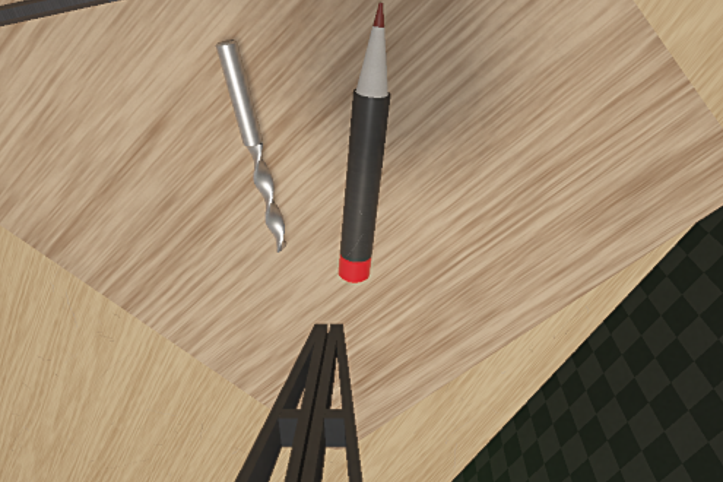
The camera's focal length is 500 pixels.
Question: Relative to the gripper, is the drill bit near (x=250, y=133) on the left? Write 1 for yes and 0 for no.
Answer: 1

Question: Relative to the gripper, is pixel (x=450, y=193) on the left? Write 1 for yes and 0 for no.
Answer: 0

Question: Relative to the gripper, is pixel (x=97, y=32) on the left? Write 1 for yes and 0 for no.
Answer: 1

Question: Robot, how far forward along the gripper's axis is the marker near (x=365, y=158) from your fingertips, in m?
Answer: Around 0.11 m forward.

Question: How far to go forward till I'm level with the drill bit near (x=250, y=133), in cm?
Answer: Something like 11 cm.

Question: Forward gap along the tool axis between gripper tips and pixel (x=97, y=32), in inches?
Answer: 5 in in the pointing direction.

